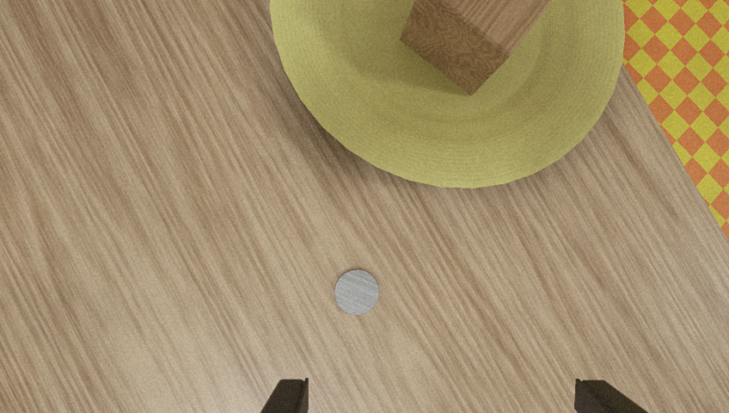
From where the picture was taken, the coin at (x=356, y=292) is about 21.9 cm away.
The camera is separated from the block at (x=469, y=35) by 19.4 cm.
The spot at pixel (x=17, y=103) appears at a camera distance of 21.2 cm.
